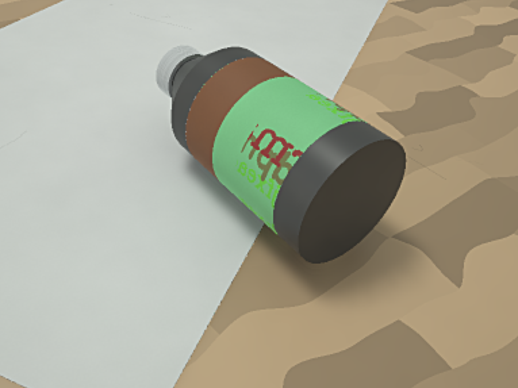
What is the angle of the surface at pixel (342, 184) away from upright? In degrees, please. 0°
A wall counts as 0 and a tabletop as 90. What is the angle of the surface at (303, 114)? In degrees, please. 75°
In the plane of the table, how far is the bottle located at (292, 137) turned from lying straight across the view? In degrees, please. 52°
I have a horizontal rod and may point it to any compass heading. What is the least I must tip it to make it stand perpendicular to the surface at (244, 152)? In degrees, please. 22°
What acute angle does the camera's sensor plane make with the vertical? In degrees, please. 38°
